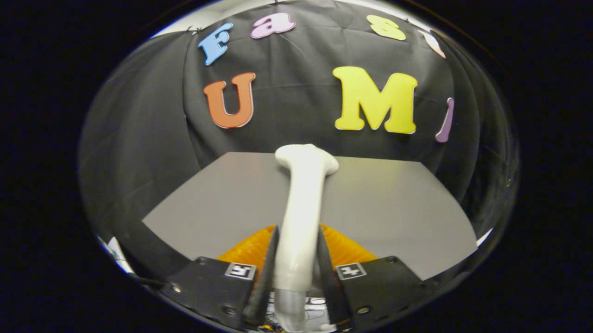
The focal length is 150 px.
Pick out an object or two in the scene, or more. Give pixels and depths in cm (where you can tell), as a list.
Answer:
- grey table (394, 212): 16.8 cm
- white garment steamer (301, 208): 15.1 cm
- orange garment (345, 247): 9.9 cm
- black cloth wall (139, 138)

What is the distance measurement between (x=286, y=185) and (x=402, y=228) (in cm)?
18.4

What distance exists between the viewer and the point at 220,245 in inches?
4.89

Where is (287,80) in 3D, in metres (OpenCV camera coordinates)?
(-0.051, -0.380, 0.458)

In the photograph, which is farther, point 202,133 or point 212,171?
point 202,133

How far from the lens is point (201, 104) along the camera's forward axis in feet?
1.712

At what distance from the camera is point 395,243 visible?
0.122 m

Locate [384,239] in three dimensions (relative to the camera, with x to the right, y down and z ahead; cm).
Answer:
(9.5, 9.2, 13.1)

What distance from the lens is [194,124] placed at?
55.8 cm

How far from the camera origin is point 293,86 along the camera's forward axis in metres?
0.471

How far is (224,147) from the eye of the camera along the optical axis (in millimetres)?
625

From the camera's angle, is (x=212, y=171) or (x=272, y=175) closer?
(x=272, y=175)

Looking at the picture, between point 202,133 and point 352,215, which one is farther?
point 202,133

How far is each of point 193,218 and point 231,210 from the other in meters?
0.063

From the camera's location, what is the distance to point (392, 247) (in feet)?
0.388

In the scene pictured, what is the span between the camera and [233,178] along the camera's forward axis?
25.4 centimetres

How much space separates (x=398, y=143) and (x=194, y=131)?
0.958 meters

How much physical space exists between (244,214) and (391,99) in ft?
2.060
